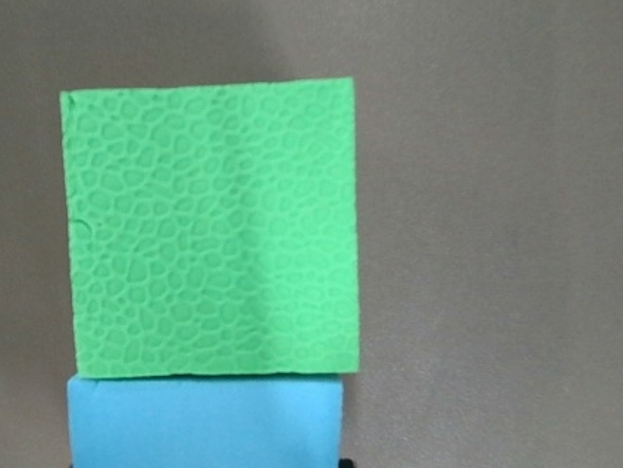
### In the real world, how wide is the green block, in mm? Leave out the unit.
58

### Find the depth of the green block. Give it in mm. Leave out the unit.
111

